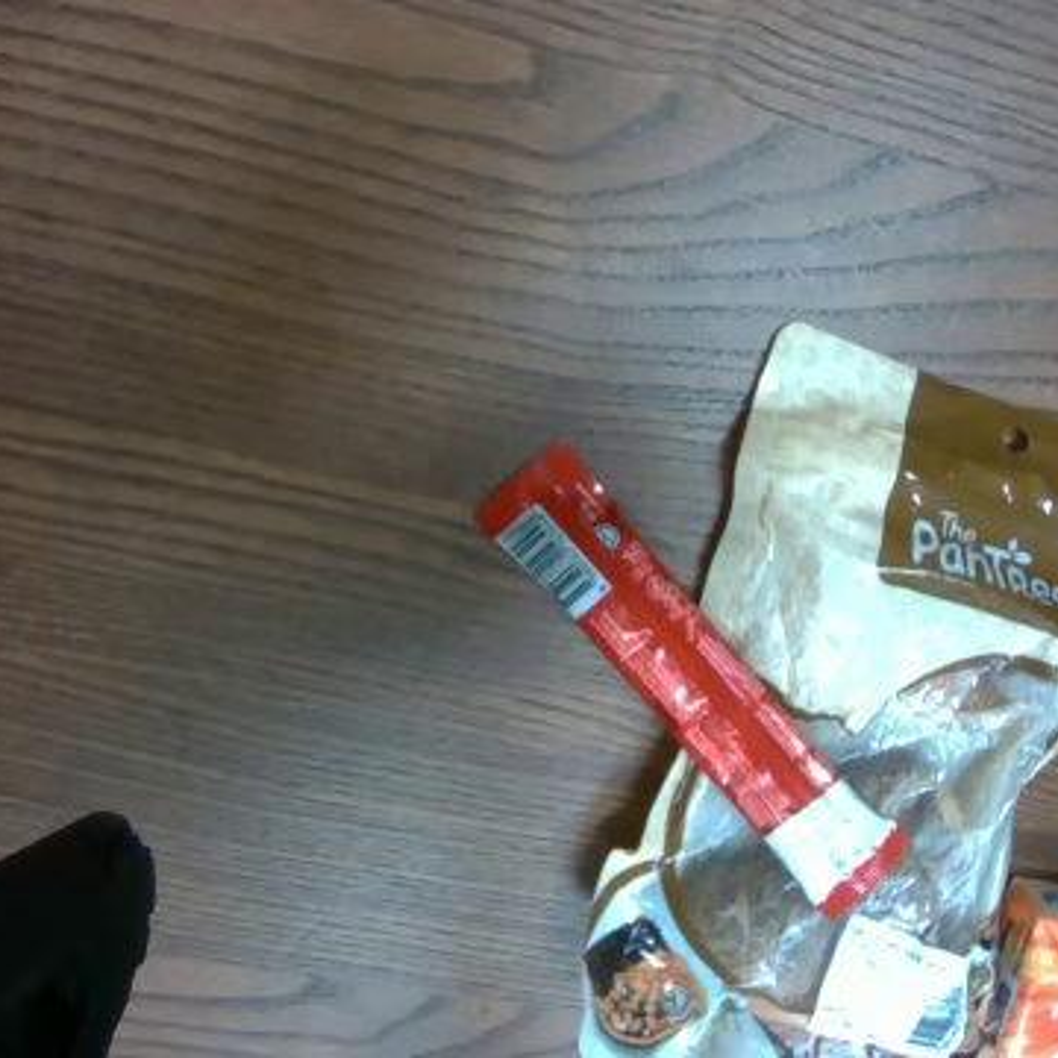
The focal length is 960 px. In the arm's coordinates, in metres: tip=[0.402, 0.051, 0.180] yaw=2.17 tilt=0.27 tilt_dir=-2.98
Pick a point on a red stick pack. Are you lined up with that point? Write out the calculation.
Red stick pack: pixel (553, 518)
Going straight down, the gripper lands at: (569, 521)
Offset right in the image ≈ -0.004 m
Offset up in the image ≈ 0.001 m
Image right, in the arm's axes = (cos(yaw), sin(yaw)) = (cos(2.17), sin(2.17)) = (-0.564, 0.826)
Image up, in the arm's axes = (-sin(yaw), cos(yaw)) = (-0.826, -0.564)
Move = offset right × image right + offset up × image up = -0.004 × (-0.564, 0.826) + 0.001 × (-0.826, -0.564) = (0.001, -0.004) m
New position = tip + move = (0.402, 0.051) + (0.001, -0.004) = (0.403, 0.047) m
Length of the move = √(0.001² + (-0.004)²) = 0.004 m
Lined up (within 0.02 m)? 0.004 < 0.02, so yes
